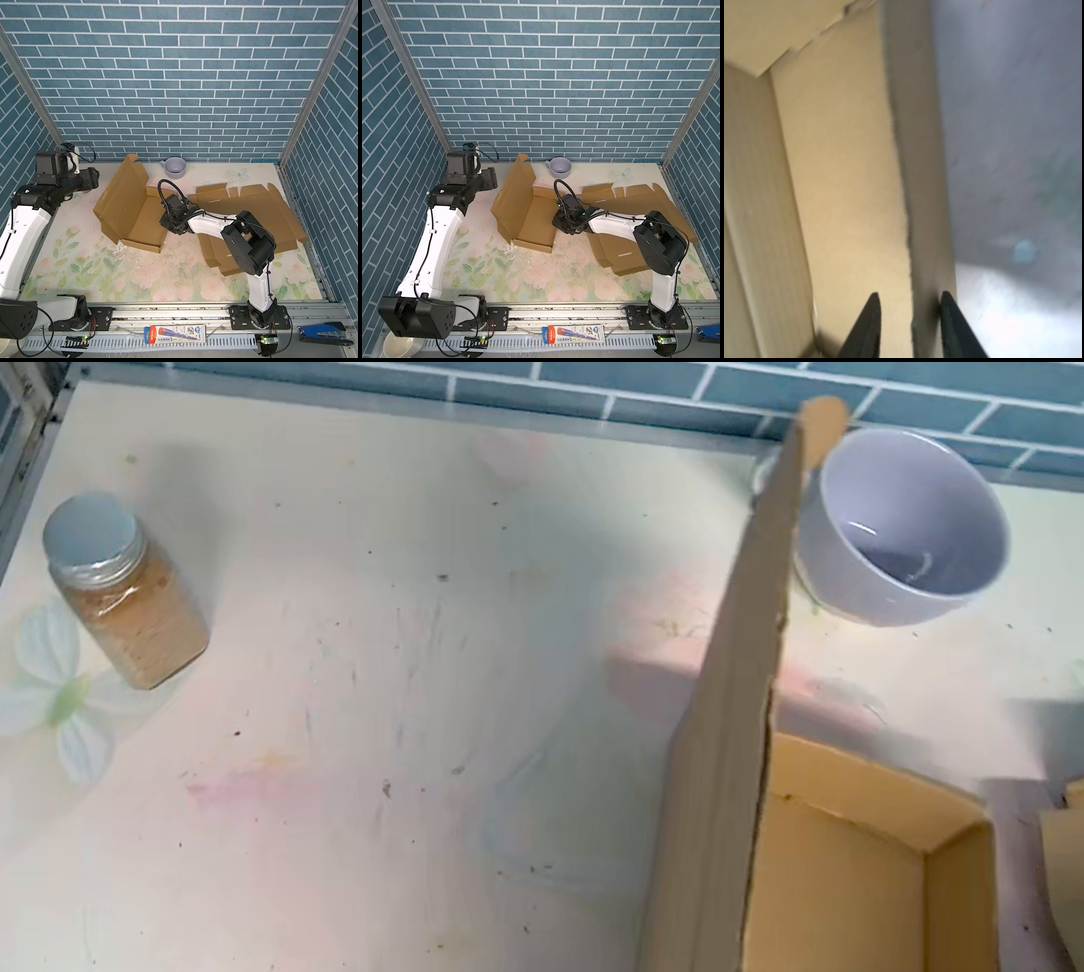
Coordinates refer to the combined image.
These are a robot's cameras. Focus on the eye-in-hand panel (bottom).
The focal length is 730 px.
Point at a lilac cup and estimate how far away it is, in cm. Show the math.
Location: (910, 534)
Endpoints: (883, 626), (926, 438)
Span in pixels = sqrt((926 - 883)^2 + (626 - 438)^2) = 193 px
Physical span: about 12.6 cm
Depth = focal length * physical span / span in pixels = 730 * 12.6 / 193 = 47.7 cm
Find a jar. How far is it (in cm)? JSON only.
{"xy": [128, 591], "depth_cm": 36.3}
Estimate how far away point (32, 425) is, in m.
0.552
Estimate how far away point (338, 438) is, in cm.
53.2
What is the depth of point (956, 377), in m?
0.534
